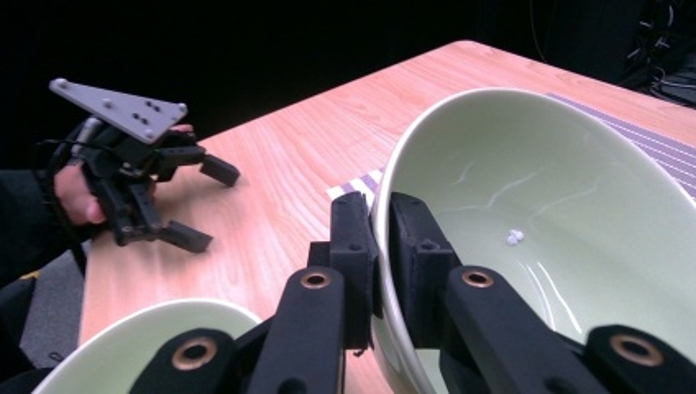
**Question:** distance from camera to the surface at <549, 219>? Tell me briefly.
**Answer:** Close to 16 centimeters.

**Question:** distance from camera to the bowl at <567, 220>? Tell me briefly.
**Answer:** Close to 16 centimeters.

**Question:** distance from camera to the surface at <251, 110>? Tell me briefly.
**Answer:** Close to 121 centimeters.

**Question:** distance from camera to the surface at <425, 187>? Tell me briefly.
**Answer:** Close to 16 centimeters.

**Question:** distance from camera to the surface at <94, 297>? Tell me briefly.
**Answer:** Close to 31 centimeters.

